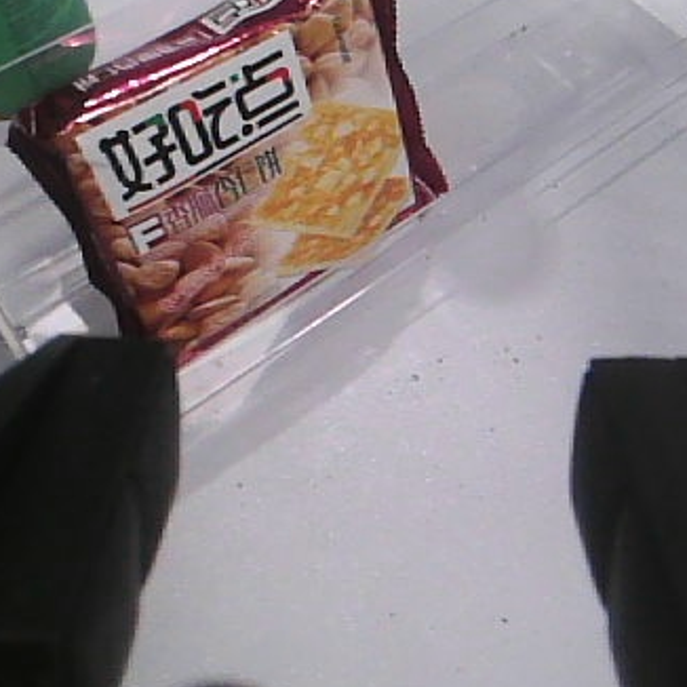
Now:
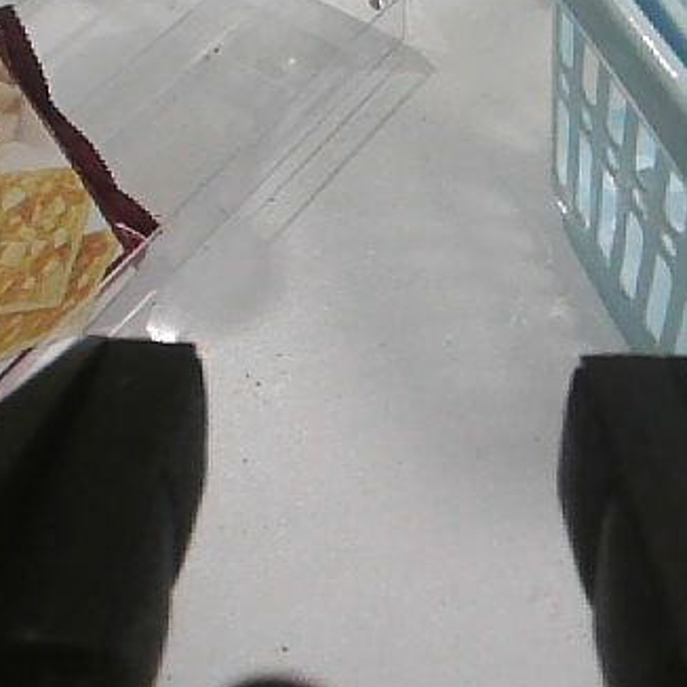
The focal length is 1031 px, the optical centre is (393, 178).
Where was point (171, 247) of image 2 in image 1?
[453, 209]
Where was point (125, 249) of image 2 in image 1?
[415, 201]
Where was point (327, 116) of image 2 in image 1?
[622, 118]
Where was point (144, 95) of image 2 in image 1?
[447, 58]
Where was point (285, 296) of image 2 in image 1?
[554, 282]
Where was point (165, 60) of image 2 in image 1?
[472, 28]
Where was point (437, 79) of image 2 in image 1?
out of view
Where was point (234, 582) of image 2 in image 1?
[465, 542]
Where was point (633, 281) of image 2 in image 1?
out of view
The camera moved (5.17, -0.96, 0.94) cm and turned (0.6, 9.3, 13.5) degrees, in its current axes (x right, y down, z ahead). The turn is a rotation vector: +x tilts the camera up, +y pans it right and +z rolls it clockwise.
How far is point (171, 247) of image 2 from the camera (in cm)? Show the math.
Match in image 1: (453, 209)
Lens distortion: small
With the camera's turn undone = (453, 209) rotated by (-0.6, -9.3, -13.5) degrees = (294, 225)
Shift in x = 294 − 171 = 123 px
Pixels from centre = 294 − 393 = -99 px
Depth = (focal length × move right − pixels from centre × move ahead) / shift = (1031 × 5.17 − (-99) × 0.94) / 123 = (5330.27 − (-93.06)) / 123 = 5423.33 / 123 = 44.1 cm
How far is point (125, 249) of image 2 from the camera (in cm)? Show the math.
Match in image 1: (415, 201)
Lens distortion: small
With the camera's turn undone = (415, 201) rotated by (-0.6, -9.3, -13.5) degrees = (254, 226)
Shift in x = 254 − 125 = 129 px
Pixels from centre = 254 − 393 = -139 px
Depth = (focal length × move right − pixels from centre × move ahead) / shift = (1031 × 5.17 − (-139) × 0.94) / 129 = (5330.27 − (-130.66)) / 129 = 5460.93 / 129 = 42.3 cm
